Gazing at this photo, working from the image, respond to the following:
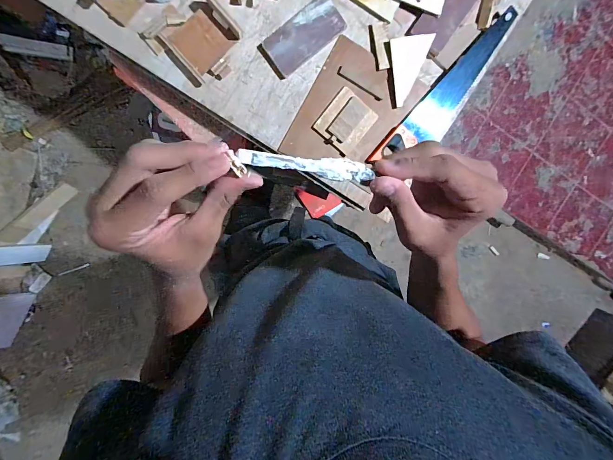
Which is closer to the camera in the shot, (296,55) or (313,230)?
(313,230)

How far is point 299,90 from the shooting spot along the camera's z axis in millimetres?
770

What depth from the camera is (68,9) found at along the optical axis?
666mm

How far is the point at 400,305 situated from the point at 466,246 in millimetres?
1529

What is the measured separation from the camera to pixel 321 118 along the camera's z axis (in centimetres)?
76.7

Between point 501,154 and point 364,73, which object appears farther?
point 501,154

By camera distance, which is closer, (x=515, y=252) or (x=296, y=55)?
(x=296, y=55)

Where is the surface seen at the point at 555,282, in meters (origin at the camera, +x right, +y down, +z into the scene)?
(1.398, 0.296, 1.723)

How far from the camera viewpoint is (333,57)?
0.76 meters

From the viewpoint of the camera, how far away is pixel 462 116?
1.40m

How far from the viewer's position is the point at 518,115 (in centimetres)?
147.5

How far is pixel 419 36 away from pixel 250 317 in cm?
77.9

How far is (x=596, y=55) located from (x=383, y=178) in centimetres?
198.3

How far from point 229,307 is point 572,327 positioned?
2.19m

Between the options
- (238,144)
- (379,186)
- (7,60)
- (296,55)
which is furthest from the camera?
(7,60)

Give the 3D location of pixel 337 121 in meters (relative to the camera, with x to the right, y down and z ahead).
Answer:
(0.077, -0.271, 0.768)

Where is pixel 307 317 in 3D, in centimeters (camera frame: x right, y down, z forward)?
(0.1, 8.5, 29.8)

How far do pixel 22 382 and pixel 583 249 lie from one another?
3000 mm

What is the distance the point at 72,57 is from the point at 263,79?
1.11 meters

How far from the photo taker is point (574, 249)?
157.6 cm

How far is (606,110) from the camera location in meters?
1.49

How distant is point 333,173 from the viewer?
8.41 inches

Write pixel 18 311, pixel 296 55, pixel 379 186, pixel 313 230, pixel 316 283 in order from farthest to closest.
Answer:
1. pixel 18 311
2. pixel 296 55
3. pixel 313 230
4. pixel 316 283
5. pixel 379 186
